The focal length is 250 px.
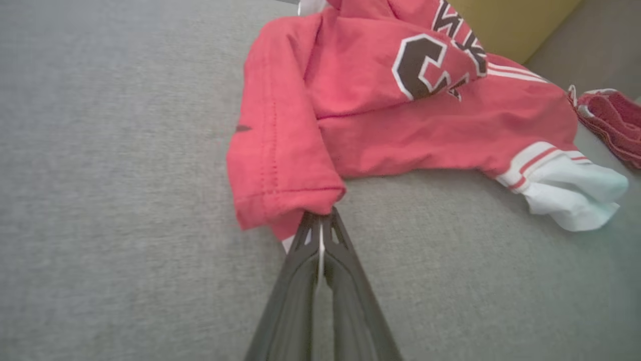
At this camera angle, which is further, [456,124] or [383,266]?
[456,124]

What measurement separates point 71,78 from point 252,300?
15.7 centimetres

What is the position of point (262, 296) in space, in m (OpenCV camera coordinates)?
(-0.024, 0.043, 0.101)

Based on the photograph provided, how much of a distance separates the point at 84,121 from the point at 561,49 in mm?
916

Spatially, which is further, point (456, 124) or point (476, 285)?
point (456, 124)

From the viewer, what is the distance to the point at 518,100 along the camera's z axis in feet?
0.66

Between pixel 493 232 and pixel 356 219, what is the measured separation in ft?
0.32

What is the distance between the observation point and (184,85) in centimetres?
14.7

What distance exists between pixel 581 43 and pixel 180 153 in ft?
2.89

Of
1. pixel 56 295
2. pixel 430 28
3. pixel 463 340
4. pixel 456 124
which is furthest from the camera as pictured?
pixel 430 28

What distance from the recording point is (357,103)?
0.13 m

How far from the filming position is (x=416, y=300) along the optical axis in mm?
119

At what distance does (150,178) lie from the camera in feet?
0.36

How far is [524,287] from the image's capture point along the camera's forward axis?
144mm

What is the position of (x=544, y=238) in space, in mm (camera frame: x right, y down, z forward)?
(161, 34, 169)

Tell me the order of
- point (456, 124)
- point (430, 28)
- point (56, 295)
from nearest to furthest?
point (56, 295) → point (456, 124) → point (430, 28)

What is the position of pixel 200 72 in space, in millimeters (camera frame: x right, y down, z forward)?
(-78, -77, 157)

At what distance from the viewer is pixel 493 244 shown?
152 millimetres

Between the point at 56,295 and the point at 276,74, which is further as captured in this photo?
the point at 276,74

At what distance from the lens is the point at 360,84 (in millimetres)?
138

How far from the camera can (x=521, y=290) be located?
5.61 inches

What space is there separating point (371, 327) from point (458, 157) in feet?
0.46

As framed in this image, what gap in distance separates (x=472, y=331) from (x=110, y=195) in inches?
7.18
